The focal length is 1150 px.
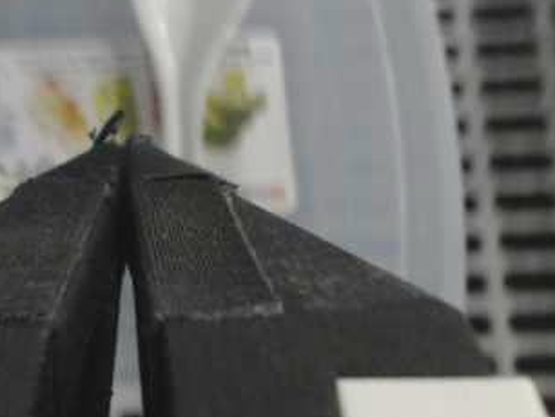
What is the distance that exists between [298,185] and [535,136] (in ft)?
0.403

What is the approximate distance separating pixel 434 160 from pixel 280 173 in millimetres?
44

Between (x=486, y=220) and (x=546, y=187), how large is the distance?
2.5cm

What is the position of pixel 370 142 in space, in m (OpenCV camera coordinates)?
(0.026, -0.019, 0.332)

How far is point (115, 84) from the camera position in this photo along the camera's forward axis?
323 millimetres

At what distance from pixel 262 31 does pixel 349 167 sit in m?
0.047

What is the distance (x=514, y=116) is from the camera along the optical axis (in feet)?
1.368

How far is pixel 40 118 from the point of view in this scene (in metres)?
0.316

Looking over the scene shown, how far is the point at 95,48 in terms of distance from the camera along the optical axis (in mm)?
325

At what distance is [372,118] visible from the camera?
33.4cm

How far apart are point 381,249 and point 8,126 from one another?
4.29 inches

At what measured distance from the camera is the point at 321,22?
13.36 inches

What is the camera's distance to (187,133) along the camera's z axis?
31.0cm

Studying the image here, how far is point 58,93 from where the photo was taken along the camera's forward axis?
0.319 metres

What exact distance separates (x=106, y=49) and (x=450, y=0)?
151mm

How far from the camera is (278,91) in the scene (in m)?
0.331

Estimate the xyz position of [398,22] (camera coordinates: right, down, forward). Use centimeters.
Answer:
(3.5, -5.4, 34.0)

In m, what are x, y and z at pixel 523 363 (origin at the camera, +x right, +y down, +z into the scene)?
(0.082, 0.052, 0.404)
